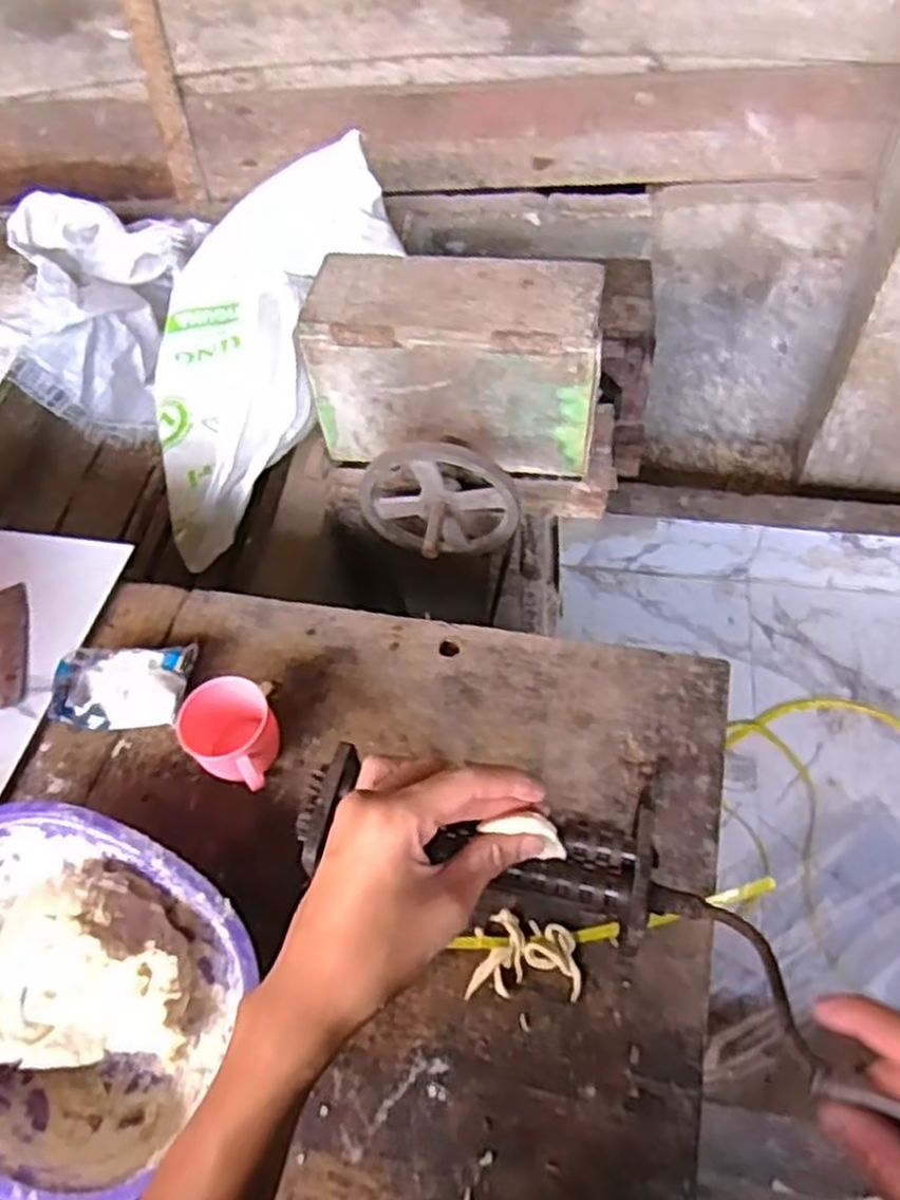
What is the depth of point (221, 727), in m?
0.69
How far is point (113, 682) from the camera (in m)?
0.76
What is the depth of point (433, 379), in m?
1.01
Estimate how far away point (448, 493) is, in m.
1.01
